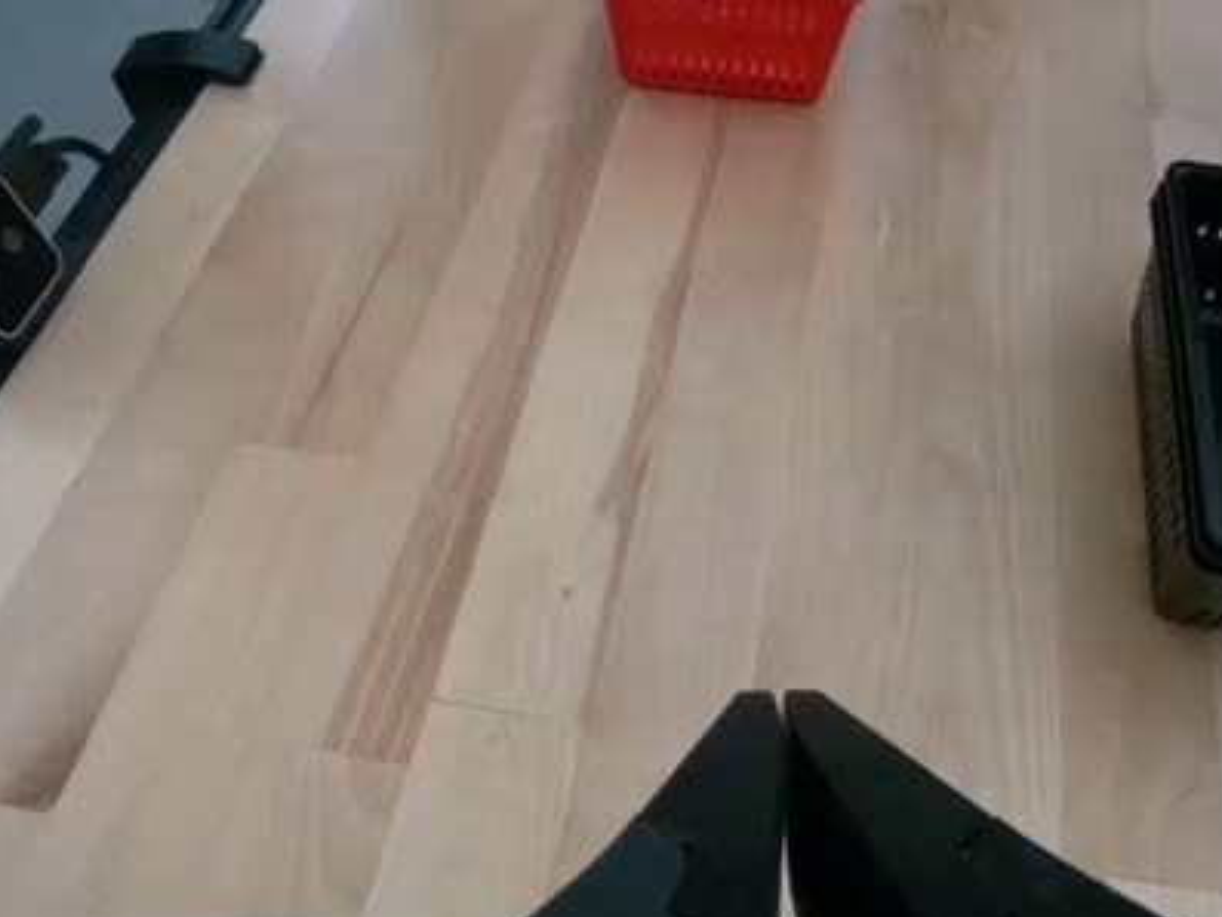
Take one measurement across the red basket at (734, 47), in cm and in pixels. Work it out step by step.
Physical span ≈ 9.2 cm
Edges: (617, 50), (835, 50)
Span in the image = 835 − 617 = 218 px
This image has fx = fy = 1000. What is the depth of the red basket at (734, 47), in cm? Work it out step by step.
Depth = focal length × physical span ÷ span in the image = 1000 × 9.2 ÷ 218 = 42.2 cm
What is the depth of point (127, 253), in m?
0.380
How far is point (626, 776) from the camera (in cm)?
28.2
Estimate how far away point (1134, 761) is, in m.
0.289
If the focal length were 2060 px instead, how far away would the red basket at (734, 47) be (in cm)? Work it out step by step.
Depth = focal length × physical span ÷ span in the image = 2060 × 9.2 ÷ 218 = 86.9 cm
